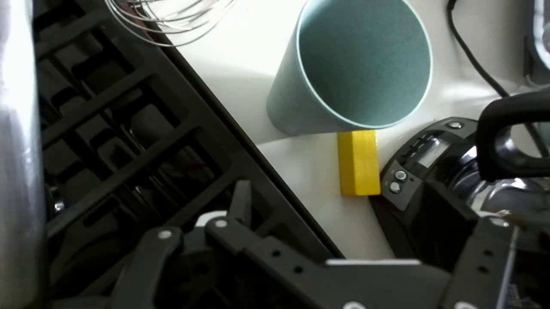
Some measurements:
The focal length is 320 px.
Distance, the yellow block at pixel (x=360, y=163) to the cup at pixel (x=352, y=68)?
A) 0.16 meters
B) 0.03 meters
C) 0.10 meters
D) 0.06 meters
C)
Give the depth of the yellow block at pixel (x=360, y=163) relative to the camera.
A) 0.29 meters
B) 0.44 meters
A)
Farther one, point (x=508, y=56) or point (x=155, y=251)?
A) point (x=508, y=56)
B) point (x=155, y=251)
A)
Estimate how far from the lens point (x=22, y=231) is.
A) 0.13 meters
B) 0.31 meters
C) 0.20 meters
A)
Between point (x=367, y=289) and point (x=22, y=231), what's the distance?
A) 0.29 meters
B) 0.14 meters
B)
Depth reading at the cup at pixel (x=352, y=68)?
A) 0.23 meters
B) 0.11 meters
A)
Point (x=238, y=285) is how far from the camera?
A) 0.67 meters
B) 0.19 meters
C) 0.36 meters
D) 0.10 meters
D)
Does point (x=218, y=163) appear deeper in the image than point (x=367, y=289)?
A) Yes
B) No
A)
